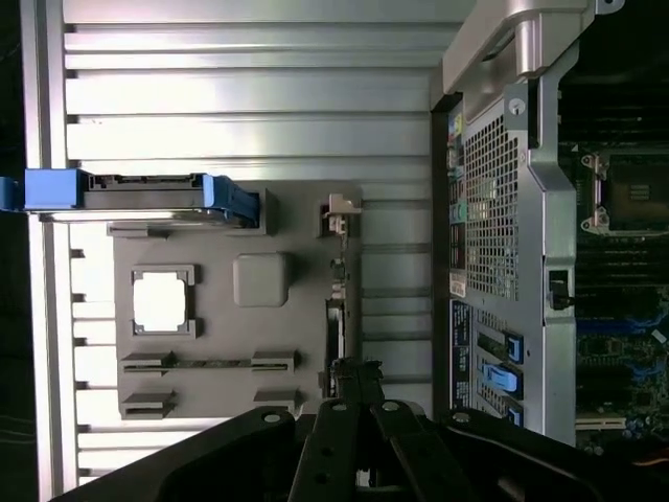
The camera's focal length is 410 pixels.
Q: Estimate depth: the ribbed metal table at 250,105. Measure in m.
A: It's 0.364m away.
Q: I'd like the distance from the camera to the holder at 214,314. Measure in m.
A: It's 0.363m away.
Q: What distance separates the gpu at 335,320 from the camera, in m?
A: 0.291m, roughly.
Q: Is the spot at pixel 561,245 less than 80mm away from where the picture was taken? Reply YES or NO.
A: NO
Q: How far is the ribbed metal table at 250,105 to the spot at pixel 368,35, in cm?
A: Around 12.2cm.
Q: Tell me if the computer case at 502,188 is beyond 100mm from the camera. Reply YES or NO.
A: YES
